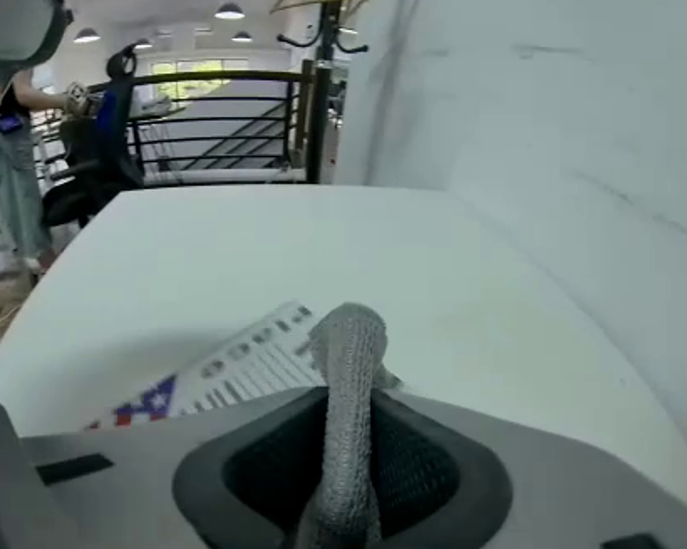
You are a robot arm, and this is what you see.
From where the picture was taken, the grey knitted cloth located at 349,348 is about one hundred millimetres away.
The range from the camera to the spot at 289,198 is three hundred fifty-nine millimetres.
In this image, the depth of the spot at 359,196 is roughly three hundred ninety-seven millimetres.
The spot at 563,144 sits two hundred forty-two millimetres from the camera.
